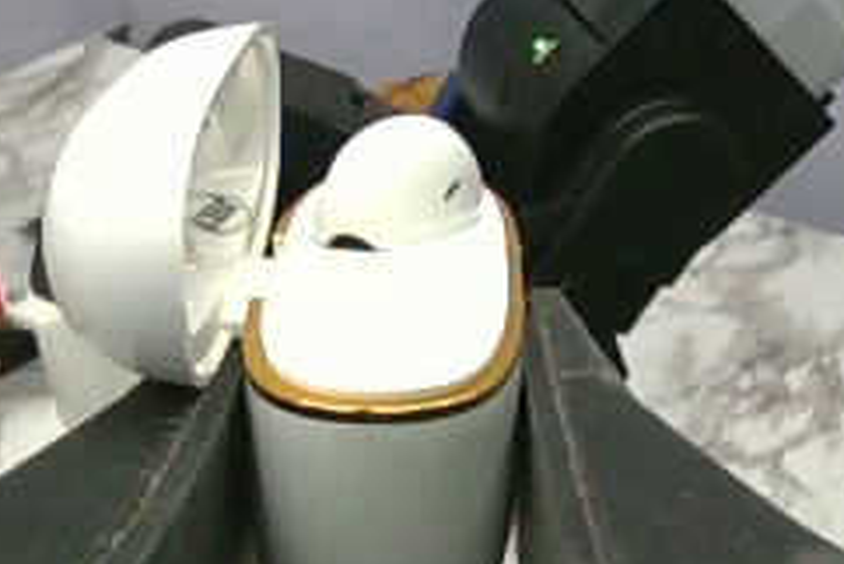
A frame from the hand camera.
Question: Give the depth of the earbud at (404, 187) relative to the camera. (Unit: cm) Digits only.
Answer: 12.9

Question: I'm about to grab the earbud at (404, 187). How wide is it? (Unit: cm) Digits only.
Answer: 1.5

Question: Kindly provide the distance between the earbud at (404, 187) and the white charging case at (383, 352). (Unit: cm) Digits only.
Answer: 2.6

